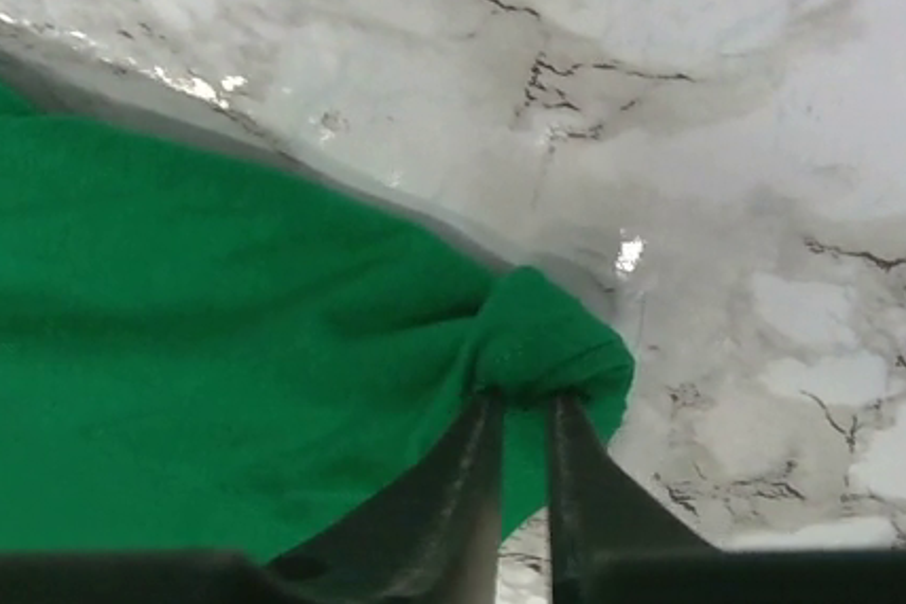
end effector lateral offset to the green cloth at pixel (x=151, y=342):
left by 7.1 cm
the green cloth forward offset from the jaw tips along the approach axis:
1.4 cm
